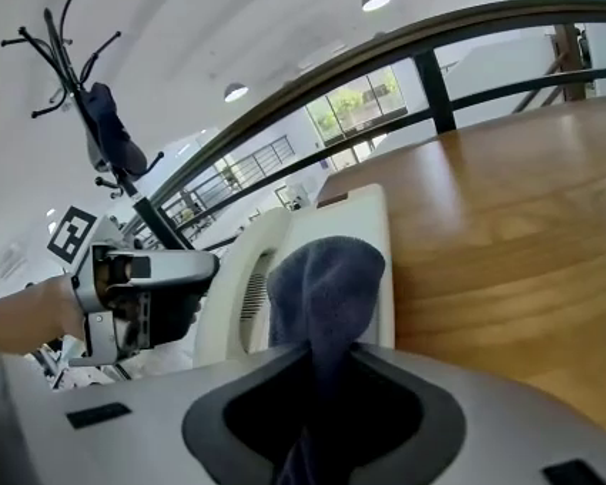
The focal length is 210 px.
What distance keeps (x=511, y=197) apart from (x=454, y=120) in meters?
0.46

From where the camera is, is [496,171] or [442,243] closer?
[442,243]

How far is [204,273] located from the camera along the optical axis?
19.1 cm

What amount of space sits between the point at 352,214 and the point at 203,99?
6.47 metres

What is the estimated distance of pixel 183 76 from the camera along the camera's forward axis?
3.91 meters

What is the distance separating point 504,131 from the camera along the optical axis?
310 mm

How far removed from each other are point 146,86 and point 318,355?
19.378 feet

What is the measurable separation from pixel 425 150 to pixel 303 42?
21.556ft

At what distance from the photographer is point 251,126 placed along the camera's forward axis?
67.8cm

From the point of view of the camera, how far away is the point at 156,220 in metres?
0.58

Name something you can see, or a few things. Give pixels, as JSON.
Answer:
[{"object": "table", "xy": [552, 253]}, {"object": "coat stand", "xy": [94, 117]}, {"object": "dark blue cloth", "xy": [327, 283]}]

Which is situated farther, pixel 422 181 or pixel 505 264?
pixel 422 181

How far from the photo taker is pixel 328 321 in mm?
101

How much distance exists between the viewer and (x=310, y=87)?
1.784 feet

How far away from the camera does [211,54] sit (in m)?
3.81

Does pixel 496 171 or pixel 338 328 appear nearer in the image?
pixel 338 328

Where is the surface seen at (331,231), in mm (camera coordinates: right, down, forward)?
(27, -10, 200)

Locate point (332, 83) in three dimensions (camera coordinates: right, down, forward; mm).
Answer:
(77, -453, 524)
